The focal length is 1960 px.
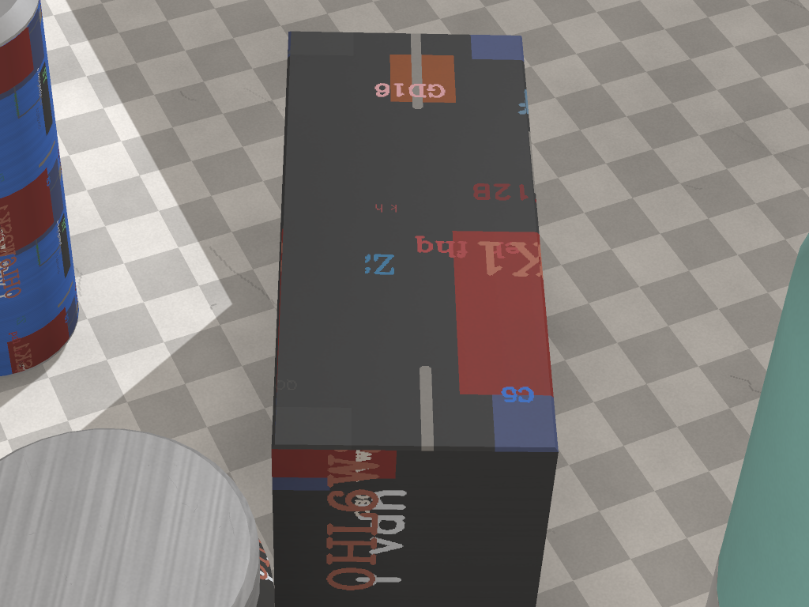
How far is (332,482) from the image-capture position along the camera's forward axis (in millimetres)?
481

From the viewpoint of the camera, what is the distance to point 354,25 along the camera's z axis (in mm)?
732

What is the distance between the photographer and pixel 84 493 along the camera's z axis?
0.452m

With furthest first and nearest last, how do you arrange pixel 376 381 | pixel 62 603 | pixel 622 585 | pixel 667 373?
pixel 667 373, pixel 622 585, pixel 376 381, pixel 62 603

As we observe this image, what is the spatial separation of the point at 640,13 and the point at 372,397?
30.9cm

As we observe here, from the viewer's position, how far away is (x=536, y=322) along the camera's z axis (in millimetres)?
501

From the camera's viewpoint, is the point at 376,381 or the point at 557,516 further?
the point at 557,516

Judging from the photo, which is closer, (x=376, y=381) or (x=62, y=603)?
(x=62, y=603)

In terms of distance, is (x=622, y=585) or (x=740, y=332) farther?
(x=740, y=332)

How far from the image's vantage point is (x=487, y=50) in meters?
0.576

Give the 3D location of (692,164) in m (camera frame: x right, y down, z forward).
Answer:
(0.101, -0.049, 0.686)

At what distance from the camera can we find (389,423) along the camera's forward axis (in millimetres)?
477

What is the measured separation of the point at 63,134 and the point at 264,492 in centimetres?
17.4

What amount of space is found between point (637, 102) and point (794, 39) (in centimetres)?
7.3

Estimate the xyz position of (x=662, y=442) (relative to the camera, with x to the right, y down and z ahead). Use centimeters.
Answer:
(7.9, 4.2, 59.9)

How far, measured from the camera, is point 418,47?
0.575 meters

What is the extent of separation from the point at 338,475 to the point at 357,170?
99 mm

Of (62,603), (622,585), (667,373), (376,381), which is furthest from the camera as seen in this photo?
(667,373)

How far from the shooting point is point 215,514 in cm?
44.9

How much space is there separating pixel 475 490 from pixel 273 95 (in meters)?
0.259

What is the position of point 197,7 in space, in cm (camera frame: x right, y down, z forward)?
(-7.8, -11.1, 73.6)

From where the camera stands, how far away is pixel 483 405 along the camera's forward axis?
48.2 centimetres
